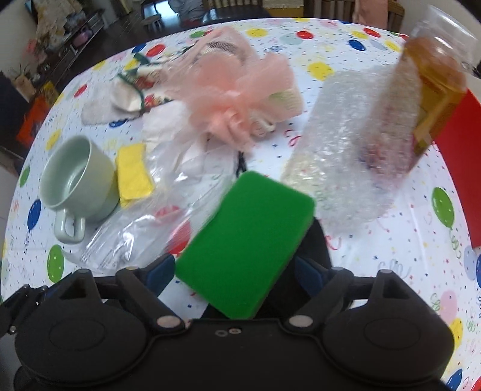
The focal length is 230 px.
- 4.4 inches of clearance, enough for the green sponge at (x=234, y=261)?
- Yep.
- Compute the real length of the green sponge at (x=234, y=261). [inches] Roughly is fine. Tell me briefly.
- About 4 inches, I think.
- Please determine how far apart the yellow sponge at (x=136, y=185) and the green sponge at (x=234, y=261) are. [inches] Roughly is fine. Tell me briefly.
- Looks like 6 inches.
